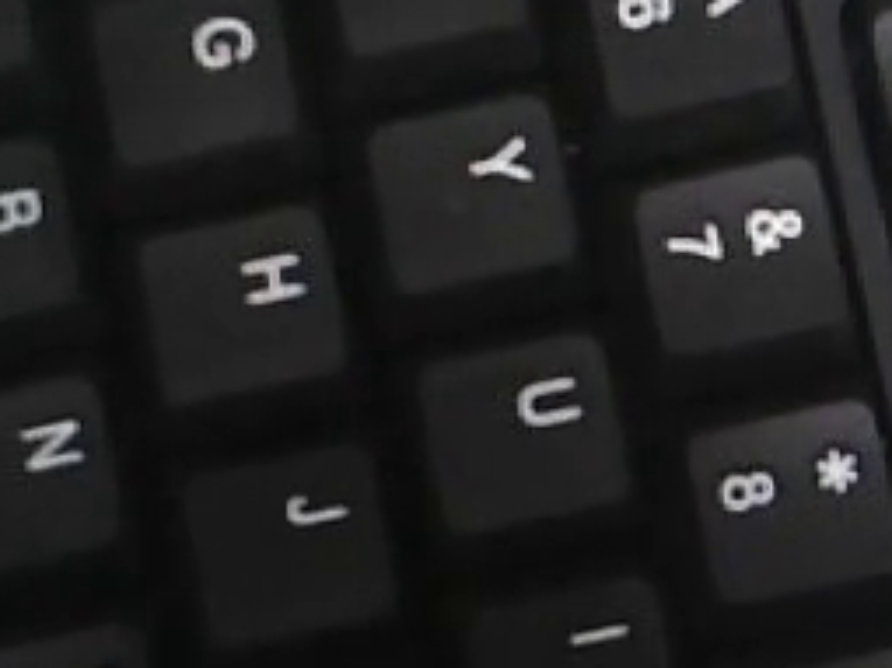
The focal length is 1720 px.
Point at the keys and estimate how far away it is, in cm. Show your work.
Location: (243, 313)
Endpoints: (151, 328), (337, 291)
Apparent span = √((337 - 151)² + (328 - 291)²) = 190 px
Physical span ≈ 1.4 cm
Distance from the camera = focal length · physical span / apparent span = 1720 · 1.4 / 190 = 12.7 cm
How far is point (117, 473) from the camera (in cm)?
13.0
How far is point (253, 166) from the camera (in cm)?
13.3
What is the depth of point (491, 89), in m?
0.134
